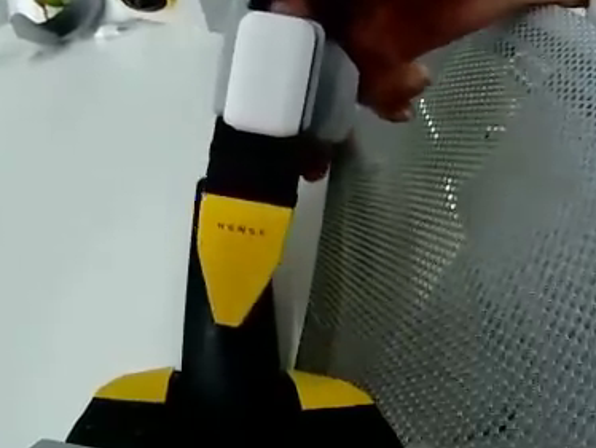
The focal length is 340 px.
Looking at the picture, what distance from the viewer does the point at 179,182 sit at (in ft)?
0.665

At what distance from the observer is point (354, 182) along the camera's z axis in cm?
22.0

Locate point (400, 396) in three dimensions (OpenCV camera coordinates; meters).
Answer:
(0.046, 0.072, 0.126)

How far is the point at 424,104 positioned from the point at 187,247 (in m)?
0.165

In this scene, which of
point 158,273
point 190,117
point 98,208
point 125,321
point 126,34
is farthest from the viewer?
point 126,34

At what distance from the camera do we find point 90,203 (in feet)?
0.594

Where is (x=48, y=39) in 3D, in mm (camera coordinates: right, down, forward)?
(-370, -285, 352)

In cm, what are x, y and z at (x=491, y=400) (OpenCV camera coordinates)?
(7.4, 6.4, 9.7)

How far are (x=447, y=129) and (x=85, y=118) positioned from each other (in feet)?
0.939

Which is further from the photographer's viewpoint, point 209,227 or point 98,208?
point 98,208

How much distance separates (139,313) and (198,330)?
0.048m

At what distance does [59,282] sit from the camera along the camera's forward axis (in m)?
0.141

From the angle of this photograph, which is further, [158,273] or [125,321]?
[158,273]

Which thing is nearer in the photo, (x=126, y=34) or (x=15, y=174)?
(x=15, y=174)

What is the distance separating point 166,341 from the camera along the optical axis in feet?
0.440

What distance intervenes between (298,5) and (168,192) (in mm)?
152

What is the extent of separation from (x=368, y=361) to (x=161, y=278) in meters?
0.107

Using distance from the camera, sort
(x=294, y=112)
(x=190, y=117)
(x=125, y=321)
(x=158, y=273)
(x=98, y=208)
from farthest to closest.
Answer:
(x=190, y=117) → (x=98, y=208) → (x=158, y=273) → (x=125, y=321) → (x=294, y=112)

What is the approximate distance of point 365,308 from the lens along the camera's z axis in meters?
0.163

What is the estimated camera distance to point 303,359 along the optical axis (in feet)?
0.482

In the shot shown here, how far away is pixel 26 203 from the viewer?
17.2 centimetres

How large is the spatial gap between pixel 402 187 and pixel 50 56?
529mm

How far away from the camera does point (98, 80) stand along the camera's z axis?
30.3 cm
